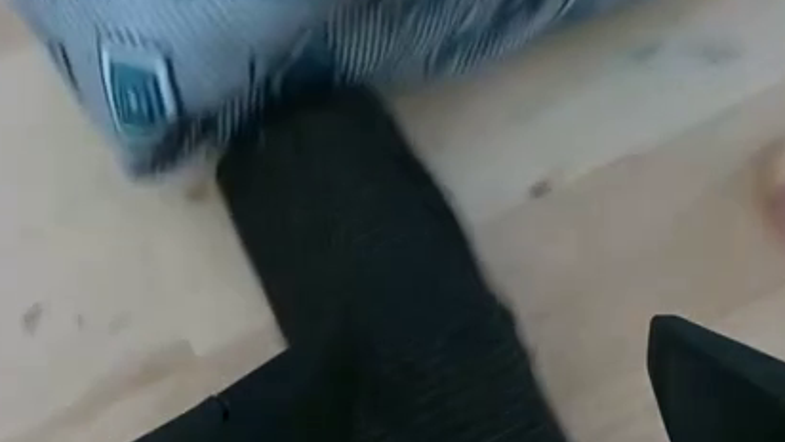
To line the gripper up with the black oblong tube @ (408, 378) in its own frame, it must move 0.009m down.
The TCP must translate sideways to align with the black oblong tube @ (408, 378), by 0.018m left.
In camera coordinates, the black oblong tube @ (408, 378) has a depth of 0.113m.
